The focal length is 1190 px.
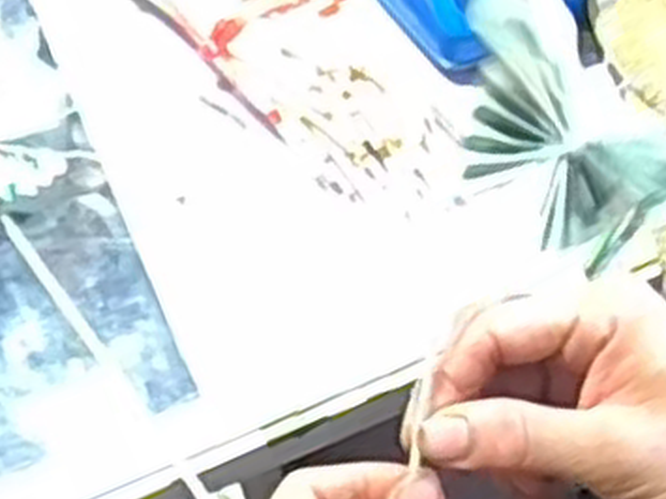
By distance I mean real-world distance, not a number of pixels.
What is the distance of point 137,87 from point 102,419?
0.14 meters

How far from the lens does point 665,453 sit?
0.32m

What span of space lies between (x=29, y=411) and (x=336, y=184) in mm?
139

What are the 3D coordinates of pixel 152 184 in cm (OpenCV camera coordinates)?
(-6.7, -2.4, 46.2)

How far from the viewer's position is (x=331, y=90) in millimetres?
460

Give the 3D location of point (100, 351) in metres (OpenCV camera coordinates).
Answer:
(-0.082, 0.037, 0.431)

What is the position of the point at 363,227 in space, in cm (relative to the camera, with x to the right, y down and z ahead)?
(1.2, -0.8, 45.1)

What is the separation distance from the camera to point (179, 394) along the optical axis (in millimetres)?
423

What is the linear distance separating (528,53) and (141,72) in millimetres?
206

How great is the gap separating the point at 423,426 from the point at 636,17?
0.711 feet

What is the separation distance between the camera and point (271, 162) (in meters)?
0.46

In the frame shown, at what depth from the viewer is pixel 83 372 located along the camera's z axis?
1.407 feet

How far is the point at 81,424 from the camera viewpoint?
1.372 ft

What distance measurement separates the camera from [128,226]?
45.7 centimetres

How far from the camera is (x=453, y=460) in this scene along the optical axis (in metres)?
0.33

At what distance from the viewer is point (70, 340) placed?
17.12 inches
